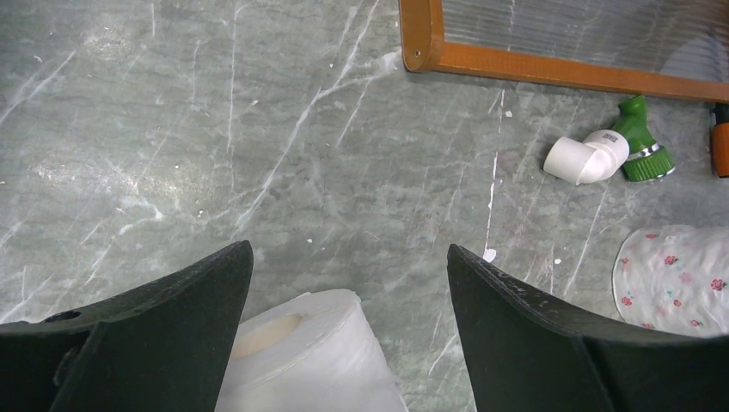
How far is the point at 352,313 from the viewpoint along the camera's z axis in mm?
180

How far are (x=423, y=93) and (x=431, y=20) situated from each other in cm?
5.5

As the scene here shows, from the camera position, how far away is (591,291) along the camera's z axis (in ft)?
1.173

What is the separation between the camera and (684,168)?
0.425 metres

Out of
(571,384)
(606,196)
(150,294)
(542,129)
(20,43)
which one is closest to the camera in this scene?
(571,384)

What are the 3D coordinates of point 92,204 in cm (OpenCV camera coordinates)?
(-15.4, -0.2, 20.8)

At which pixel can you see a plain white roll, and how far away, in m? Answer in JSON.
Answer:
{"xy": [301, 360], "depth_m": 0.152}

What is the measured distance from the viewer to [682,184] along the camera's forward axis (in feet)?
1.384

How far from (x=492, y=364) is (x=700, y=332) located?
32.8 cm

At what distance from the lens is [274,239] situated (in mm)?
246

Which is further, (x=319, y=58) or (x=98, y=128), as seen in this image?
(x=319, y=58)

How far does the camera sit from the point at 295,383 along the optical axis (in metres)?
0.150

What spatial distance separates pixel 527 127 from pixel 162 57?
11.58 inches

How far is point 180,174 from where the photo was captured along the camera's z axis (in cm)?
22.6

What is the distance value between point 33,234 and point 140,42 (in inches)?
4.90

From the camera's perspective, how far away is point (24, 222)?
196 mm

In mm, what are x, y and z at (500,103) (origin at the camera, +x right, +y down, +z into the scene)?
(121, -92, 325)

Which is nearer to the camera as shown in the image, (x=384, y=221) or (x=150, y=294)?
(x=150, y=294)
